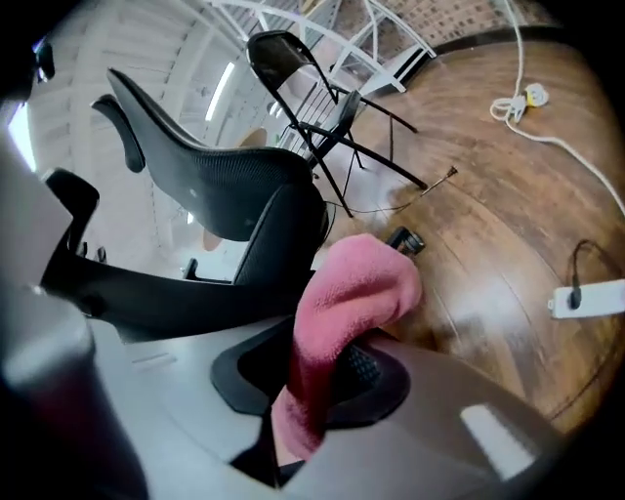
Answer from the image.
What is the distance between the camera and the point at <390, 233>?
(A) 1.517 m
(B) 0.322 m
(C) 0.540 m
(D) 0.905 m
C
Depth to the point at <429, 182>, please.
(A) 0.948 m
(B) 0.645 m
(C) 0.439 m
C
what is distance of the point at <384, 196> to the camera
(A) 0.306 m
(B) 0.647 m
B
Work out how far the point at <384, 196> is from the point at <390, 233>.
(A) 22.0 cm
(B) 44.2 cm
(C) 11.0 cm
A
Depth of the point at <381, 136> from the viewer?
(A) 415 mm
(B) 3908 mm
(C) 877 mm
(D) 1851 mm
C
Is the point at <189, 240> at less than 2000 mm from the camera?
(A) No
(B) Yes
A
